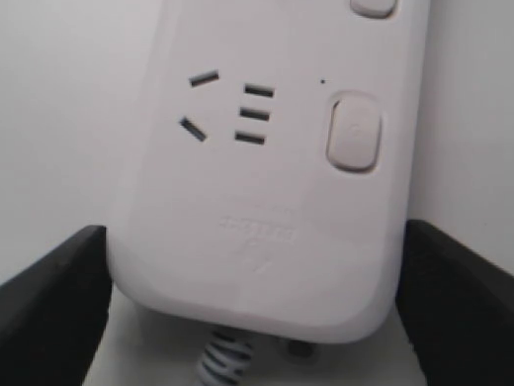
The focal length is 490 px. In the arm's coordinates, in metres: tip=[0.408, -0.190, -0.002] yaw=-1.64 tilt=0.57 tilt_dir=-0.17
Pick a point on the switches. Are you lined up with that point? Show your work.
Switches: pixel (355, 131)
Spot straight below the gripper: (256, 277)
Gap right in the image ~ 0.023 m
Gap up in the image ~ 0.035 m
Image right, in the arm's axes = (cos(yaw), sin(yaw)) = (cos(-1.64), sin(-1.64)) = (-0.069, -0.998)
Image up, in the arm's axes = (-sin(yaw), cos(yaw)) = (0.998, -0.069)
Move = gap right * image right + gap up * image up = 0.023 * (-0.069, -0.998) + 0.035 * (0.998, -0.069) = (0.033, -0.025) m
New position = tip + move = (0.408, -0.190) + (0.033, -0.025) = (0.441, -0.215) m
Distance to move = sqrt(0.033**2 + (-0.025)**2) = 0.041 m
Lined up (within 0.02 m)? 0.041 >= 0.02, so no
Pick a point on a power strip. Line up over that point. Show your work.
Power strip: pixel (271, 181)
Spot straight below the gripper: (256, 277)
Gap right in the image ~ 0.002 m
Gap up in the image ~ 0.022 m
Image right, in the arm's axes = (cos(yaw), sin(yaw)) = (cos(-1.64), sin(-1.64)) = (-0.069, -0.998)
Image up, in the arm's axes = (-sin(yaw), cos(yaw)) = (0.998, -0.069)
Move = gap right * image right + gap up * image up = 0.002 * (-0.069, -0.998) + 0.022 * (0.998, -0.069) = (0.022, -0.004) m
New position = tip + move = (0.408, -0.190) + (0.022, -0.004) = (0.430, -0.194) m
Distance to move = sqrt(0.022**2 + (-0.004)**2) = 0.022 m
Lined up before moving (within 0.02 m)? 0.022 >= 0.02, so no
